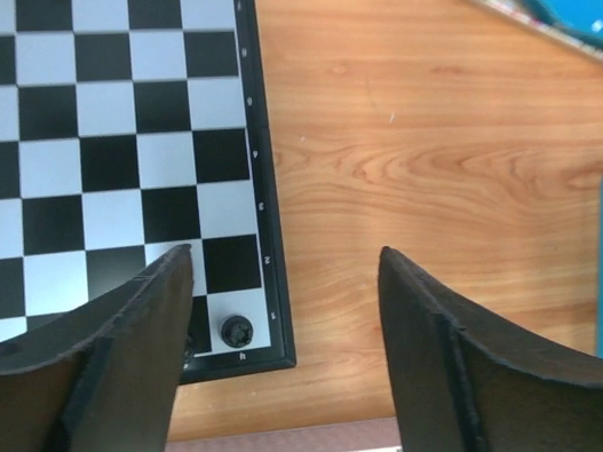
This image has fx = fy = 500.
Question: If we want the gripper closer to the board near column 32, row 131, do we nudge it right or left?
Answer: left

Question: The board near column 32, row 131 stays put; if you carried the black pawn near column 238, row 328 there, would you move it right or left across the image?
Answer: left

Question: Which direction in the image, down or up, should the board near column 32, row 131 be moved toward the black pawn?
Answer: down

